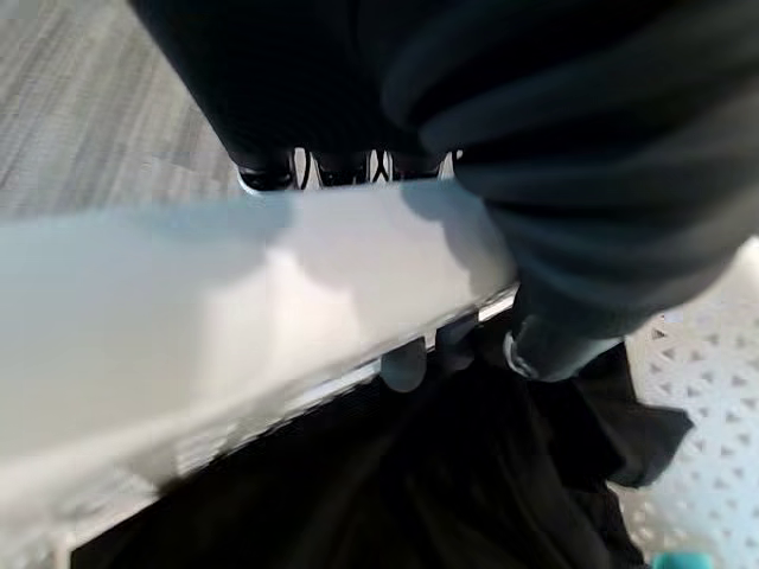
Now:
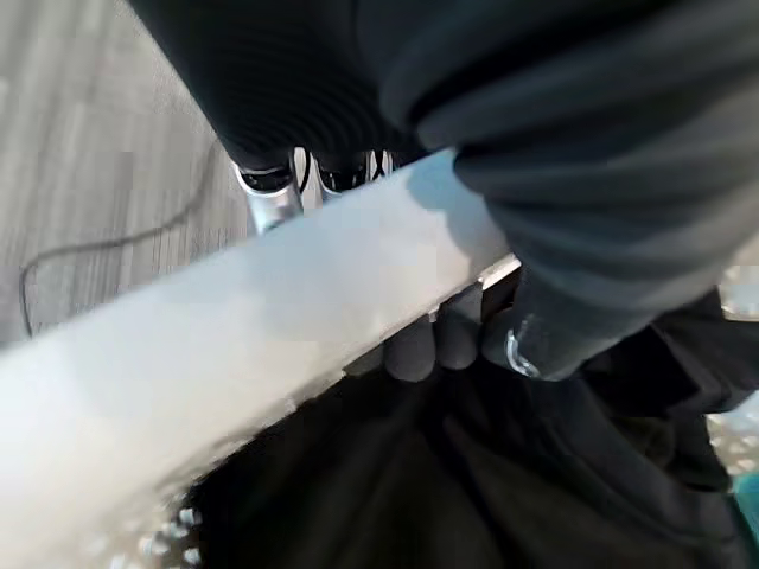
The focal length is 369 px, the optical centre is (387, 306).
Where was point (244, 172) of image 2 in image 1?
on the gripper
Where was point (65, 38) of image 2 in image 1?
hidden
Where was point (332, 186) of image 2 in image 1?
on the gripper
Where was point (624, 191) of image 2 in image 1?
on the gripper
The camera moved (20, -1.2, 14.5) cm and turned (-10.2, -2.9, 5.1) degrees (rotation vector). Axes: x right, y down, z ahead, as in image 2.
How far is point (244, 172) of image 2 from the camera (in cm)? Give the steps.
Match in image 1: it moves with the camera, so can't triangulate
Depth ≈ 10.4 cm
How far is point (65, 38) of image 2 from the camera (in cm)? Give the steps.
Match in image 1: hidden, so can't triangulate
Depth ≈ 54.7 cm
